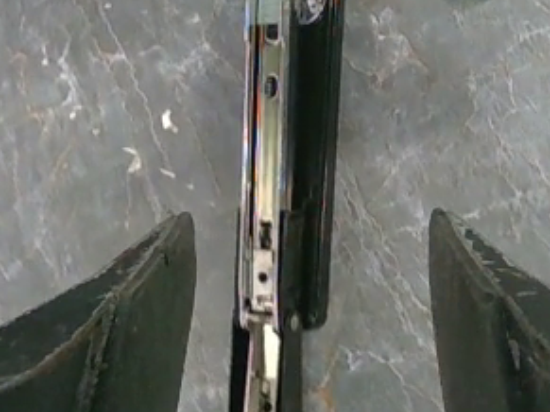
how far is it the surface at column 303, row 399 to the surface at column 240, row 388
Use a full sentence.
The real-world distance between the surface at column 303, row 399 and the surface at column 240, row 388 is approximately 3.1 centimeters.
Work out how far the surface at column 240, row 388 is from the camera's viewpoint. Use a full sentence.
The surface at column 240, row 388 has a depth from the camera of 28.4 centimeters.
In this picture, how far from the camera is the surface at column 303, row 399? Use a full sentence.
The estimated depth of the surface at column 303, row 399 from the camera is 30.3 centimeters.
The surface at column 539, row 154 and the surface at column 541, row 401: which of them is farther from the lens? Use a full sentence.
Of the pair the surface at column 539, row 154 and the surface at column 541, row 401, the one farther out is the surface at column 539, row 154.
I'd like the distance from the camera to the surface at column 422, row 320. Use a full sentence.
The range from the camera to the surface at column 422, row 320 is 28.1 centimeters.
Report the depth value at the surface at column 431, row 352. Use a full sentence.
The camera sees the surface at column 431, row 352 at a depth of 28.0 centimeters.
